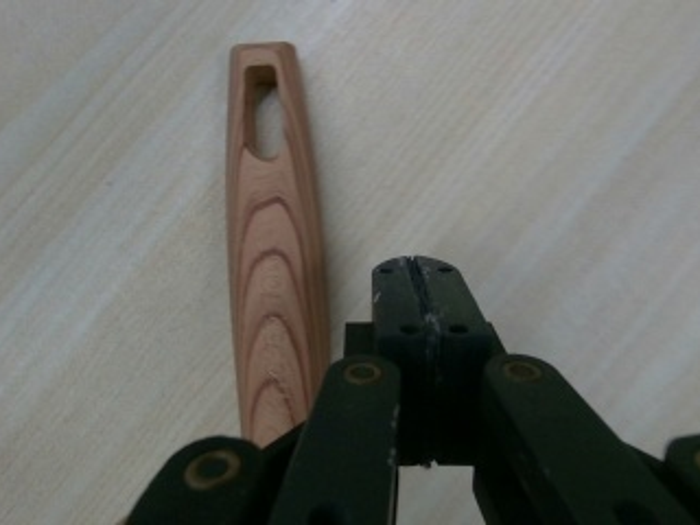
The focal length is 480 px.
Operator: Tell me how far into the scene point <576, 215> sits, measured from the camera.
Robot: Around 12.5 cm.
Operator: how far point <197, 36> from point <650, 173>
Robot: My estimate is 12.5 cm.
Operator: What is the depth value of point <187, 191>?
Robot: Close to 12.5 cm.
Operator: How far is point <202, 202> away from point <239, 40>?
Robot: I'd say 4.2 cm.
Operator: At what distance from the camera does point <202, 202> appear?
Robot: 12.6 cm or so.
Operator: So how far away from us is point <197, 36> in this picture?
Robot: The camera is 12.2 cm from point <197, 36>.
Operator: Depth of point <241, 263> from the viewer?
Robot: About 11.9 cm from the camera.
